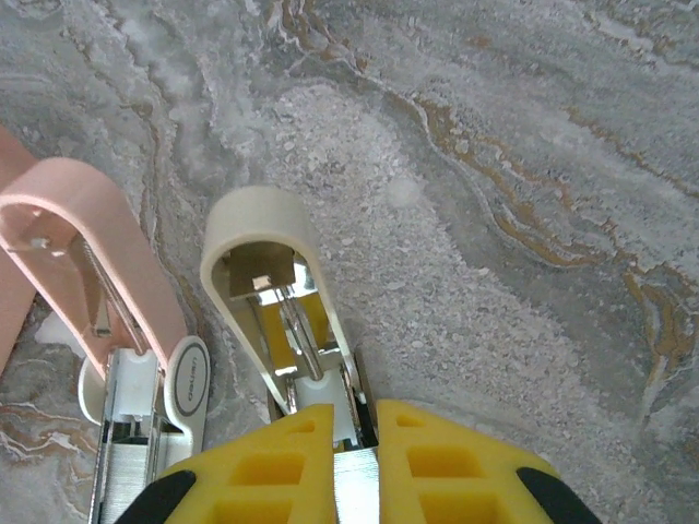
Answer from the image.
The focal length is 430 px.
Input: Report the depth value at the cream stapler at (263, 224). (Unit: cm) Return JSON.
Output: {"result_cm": 7.6}
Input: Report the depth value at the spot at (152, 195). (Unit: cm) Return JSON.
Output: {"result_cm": 16.1}
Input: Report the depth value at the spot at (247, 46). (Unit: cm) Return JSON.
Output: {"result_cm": 18.1}
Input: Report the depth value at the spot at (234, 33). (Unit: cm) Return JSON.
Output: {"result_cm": 18.3}
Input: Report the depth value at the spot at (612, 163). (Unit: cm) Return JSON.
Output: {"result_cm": 15.0}
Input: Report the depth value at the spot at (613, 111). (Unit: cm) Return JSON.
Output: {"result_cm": 15.7}
